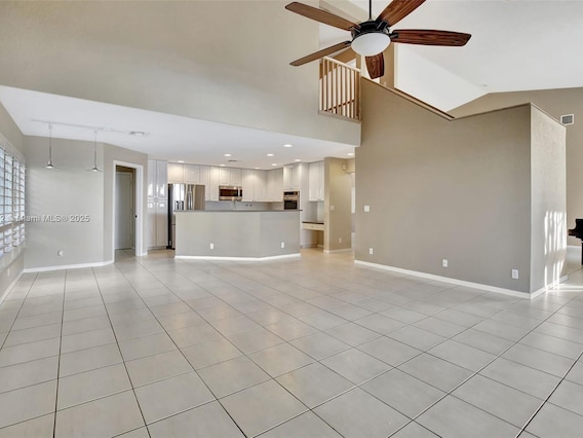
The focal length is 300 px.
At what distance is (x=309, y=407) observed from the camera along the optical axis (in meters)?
1.77

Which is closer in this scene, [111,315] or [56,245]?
[111,315]

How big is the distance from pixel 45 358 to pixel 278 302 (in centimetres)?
226

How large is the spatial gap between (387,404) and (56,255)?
6173 mm

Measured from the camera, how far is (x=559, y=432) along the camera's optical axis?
162cm

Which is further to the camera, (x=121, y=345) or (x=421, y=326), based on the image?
(x=421, y=326)

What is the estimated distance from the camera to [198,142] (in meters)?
5.79

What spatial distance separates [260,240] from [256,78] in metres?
3.29

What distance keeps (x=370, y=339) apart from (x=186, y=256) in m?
5.14

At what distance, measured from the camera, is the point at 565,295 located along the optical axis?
415 centimetres

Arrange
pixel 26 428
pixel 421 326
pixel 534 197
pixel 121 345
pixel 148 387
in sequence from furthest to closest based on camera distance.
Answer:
pixel 534 197
pixel 421 326
pixel 121 345
pixel 148 387
pixel 26 428

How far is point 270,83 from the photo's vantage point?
16.3 ft

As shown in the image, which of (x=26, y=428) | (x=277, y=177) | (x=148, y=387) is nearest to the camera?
(x=26, y=428)

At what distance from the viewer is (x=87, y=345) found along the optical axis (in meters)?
2.52

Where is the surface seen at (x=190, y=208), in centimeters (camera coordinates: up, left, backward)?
(31, 289, -850)

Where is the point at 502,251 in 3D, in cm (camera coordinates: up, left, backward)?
(-45, -292, -422)

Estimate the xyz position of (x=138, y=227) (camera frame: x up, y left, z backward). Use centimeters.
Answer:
(-21, 370, -717)

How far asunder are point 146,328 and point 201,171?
6.68 meters

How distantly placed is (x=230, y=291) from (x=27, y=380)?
7.83ft

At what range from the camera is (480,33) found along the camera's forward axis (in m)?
5.47

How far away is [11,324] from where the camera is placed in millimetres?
2956

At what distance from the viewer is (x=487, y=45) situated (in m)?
5.81

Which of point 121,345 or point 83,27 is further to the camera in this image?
point 83,27
